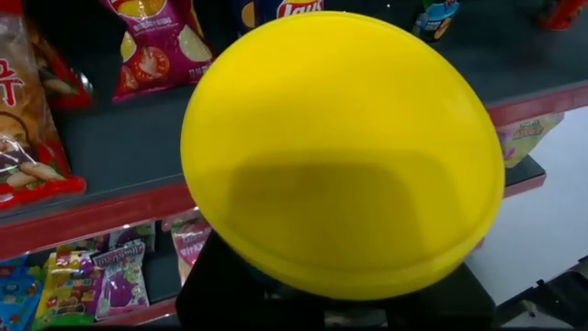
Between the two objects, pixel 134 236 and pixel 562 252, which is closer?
pixel 134 236

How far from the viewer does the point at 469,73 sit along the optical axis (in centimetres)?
48.0

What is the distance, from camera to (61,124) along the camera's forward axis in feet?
1.289

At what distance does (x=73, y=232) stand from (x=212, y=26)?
366 millimetres

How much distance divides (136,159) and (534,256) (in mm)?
1629

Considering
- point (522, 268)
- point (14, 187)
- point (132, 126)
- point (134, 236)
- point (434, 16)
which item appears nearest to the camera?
point (14, 187)

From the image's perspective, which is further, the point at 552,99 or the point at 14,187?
the point at 552,99

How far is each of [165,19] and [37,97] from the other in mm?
172

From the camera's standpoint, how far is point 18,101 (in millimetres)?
313

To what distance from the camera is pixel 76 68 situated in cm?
45.5

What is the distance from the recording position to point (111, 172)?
34.0 cm

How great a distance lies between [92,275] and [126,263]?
77 millimetres

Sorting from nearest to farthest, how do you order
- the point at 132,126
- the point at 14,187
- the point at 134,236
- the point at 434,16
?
1. the point at 14,187
2. the point at 132,126
3. the point at 434,16
4. the point at 134,236

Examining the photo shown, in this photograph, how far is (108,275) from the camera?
0.645 m

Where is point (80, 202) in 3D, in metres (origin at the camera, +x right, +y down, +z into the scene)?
(-0.225, 0.035, 0.315)

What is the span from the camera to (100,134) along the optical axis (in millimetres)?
380

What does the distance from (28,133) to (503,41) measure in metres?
0.725

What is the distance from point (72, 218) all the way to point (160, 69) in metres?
0.211

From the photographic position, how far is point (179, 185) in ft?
1.083

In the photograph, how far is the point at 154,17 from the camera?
0.376 m

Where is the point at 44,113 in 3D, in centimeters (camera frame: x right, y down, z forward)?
(-28.1, -6.3, 33.7)

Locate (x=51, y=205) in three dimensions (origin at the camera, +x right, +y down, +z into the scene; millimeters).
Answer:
(-252, 37, 311)

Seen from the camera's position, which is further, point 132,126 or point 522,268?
point 522,268
